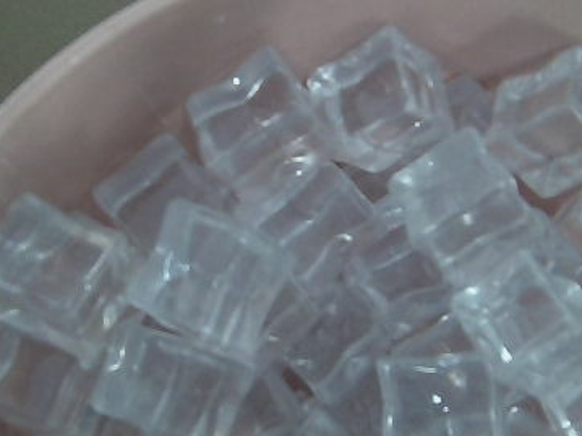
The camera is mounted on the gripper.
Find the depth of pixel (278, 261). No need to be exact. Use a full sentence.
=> In camera coordinates, pixel (278, 261) has a depth of 0.15 meters.
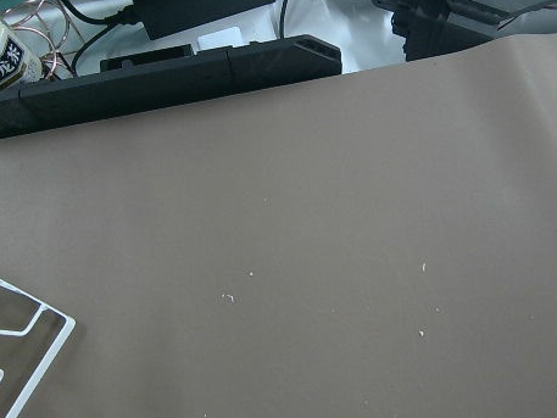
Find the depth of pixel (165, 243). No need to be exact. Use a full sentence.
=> In camera coordinates, pixel (165, 243) has a depth of 0.50 meters.
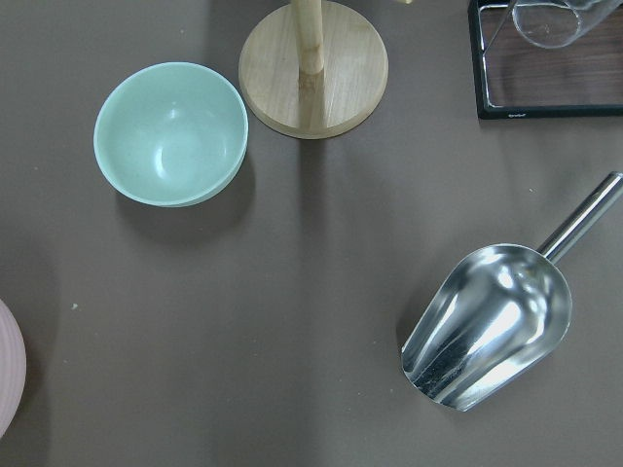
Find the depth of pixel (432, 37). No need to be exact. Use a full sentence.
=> In camera coordinates, pixel (432, 37) has a depth of 0.46 meters.
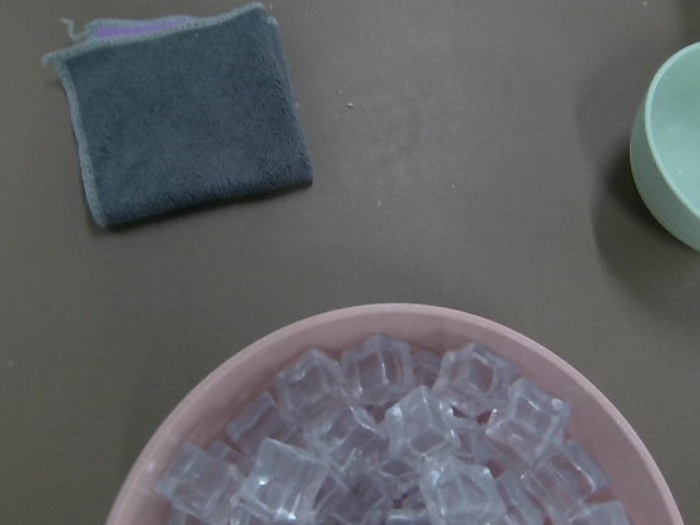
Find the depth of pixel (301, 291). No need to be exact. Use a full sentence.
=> In camera coordinates, pixel (301, 291) has a depth of 0.32 meters.
